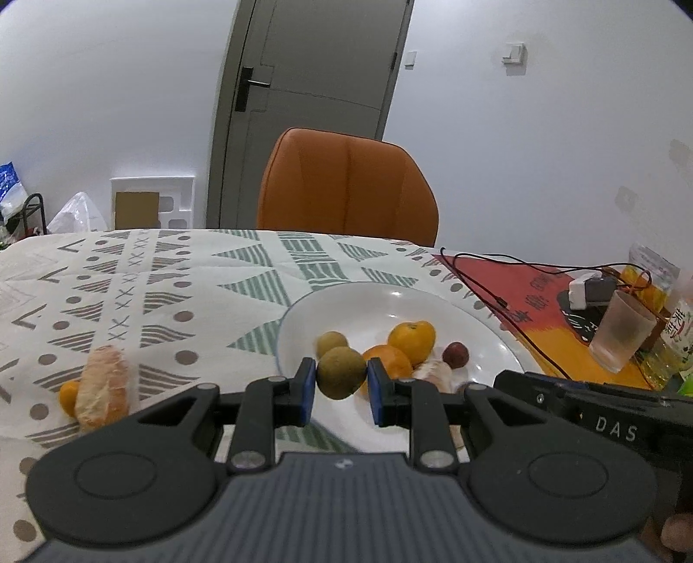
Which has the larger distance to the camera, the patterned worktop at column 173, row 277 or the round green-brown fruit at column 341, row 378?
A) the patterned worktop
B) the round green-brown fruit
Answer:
A) the patterned worktop
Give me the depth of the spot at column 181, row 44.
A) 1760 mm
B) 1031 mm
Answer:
B) 1031 mm
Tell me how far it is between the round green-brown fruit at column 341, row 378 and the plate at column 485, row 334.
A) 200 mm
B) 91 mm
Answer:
A) 200 mm
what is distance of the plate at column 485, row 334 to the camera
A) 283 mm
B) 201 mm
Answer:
A) 283 mm
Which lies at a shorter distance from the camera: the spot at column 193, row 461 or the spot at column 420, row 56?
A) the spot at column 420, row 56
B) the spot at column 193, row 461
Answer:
B) the spot at column 193, row 461
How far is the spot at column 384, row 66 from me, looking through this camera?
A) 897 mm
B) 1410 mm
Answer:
B) 1410 mm
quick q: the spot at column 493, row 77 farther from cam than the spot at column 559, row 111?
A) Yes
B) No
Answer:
A) Yes
